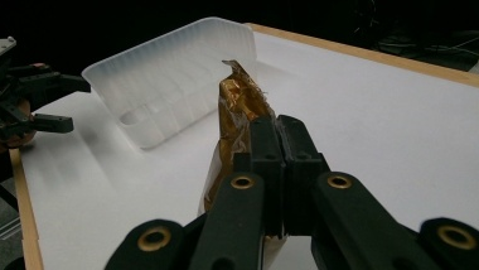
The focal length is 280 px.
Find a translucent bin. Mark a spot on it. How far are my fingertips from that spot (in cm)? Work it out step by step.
Where the fingertips would meet: pixel (273, 134), depth ≈ 11.2 cm
Translucent bin: pixel (154, 83), depth ≈ 46.6 cm
Forward = object depth − fingertip depth = 46.6 − 11.2 = 35.4 cm
Right of the fingertips ≈ -17.4 cm
Down from the fingertips ≈ -6.5 cm
Distance = √(forward² + right² + down²) = √(35.4² + (-17.4)² + (-6.5)²) = 40.0 cm
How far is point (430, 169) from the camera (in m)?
0.282
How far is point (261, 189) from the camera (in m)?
0.067
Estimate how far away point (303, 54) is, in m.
0.519
